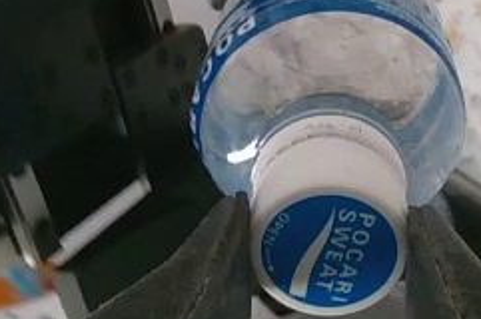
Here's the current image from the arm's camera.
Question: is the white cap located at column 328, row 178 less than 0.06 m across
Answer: Yes.

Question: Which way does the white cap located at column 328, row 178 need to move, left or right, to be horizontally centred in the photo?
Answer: Left.

